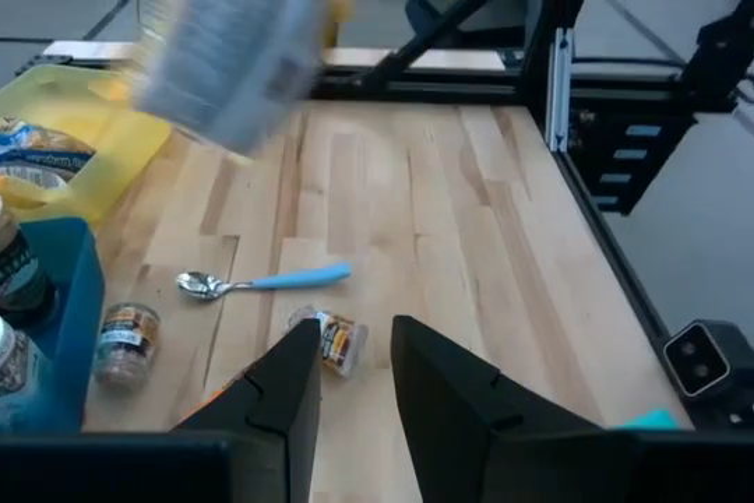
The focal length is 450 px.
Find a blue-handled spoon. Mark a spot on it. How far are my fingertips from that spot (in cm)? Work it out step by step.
Where the fingertips would meet: pixel (357, 334), depth ~ 11.0 cm
Blue-handled spoon: pixel (201, 285), depth ~ 39.8 cm
Ahead = object depth - fingertip depth = 39.8 - 11.0 = 28.8 cm
Right of the fingertips ~ -11.0 cm
Down from the fingertips ~ 0.8 cm
Straight-line distance = sqrt(ahead**2 + right**2 + down**2) = sqrt(28.8**2 + (-11.0)**2 + 0.8**2) = 30.8 cm
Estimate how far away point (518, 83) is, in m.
0.630
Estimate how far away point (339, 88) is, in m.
0.637
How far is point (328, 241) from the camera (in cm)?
45.3
